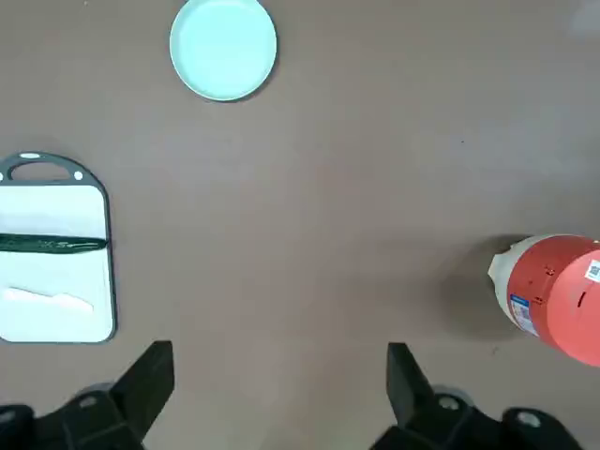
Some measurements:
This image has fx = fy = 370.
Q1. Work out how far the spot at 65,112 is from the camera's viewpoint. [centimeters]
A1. 65.9 centimeters.

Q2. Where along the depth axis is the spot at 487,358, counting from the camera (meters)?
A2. It's roughly 0.688 meters from the lens.

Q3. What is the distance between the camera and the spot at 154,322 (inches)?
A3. Approximately 27.6 inches.

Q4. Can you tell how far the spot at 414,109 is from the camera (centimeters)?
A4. 63.8 centimeters.

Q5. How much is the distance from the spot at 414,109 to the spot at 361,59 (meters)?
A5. About 0.127 meters.

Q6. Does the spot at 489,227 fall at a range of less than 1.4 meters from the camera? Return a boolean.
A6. True

